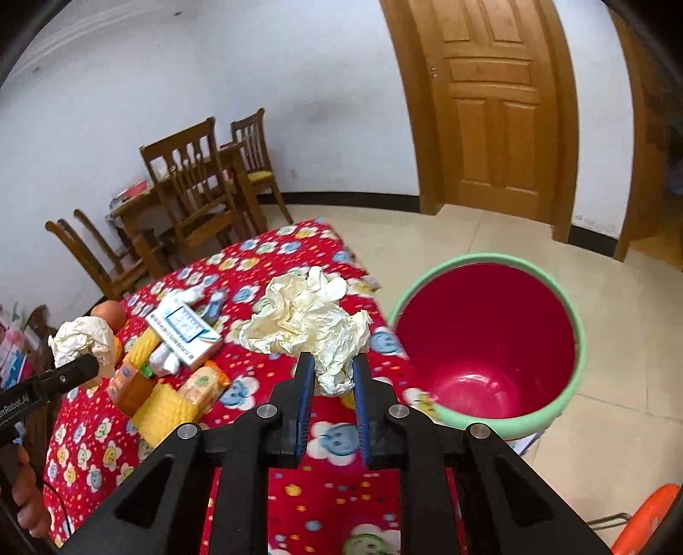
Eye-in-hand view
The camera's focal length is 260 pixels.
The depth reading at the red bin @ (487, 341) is 384 mm.
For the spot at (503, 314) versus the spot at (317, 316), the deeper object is the spot at (503, 314).
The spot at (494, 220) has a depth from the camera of 1382 mm.
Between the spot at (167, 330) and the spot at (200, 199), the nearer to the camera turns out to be the spot at (167, 330).
